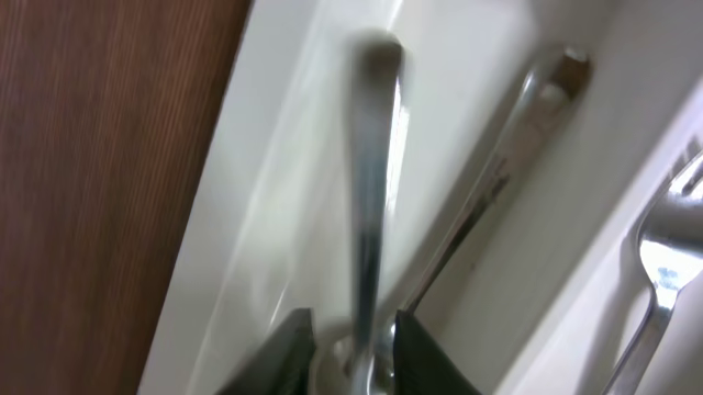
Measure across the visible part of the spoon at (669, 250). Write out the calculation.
Real span: about 8.4 cm
Edges: (644, 373), (687, 165)
Apparent span = sqrt((687 - 644)^2 + (373 - 165)^2) = 212 px
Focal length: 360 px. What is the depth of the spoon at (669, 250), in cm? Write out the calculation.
Depth = focal length * real span / apparent span = 360 * 8.4 / 212 = 14.3 cm
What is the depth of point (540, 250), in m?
0.140
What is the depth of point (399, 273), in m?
0.157
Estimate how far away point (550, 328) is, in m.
0.147
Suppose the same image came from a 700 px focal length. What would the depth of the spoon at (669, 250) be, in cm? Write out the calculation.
Depth = focal length * real span / apparent span = 700 * 8.4 / 212 = 27.7 cm
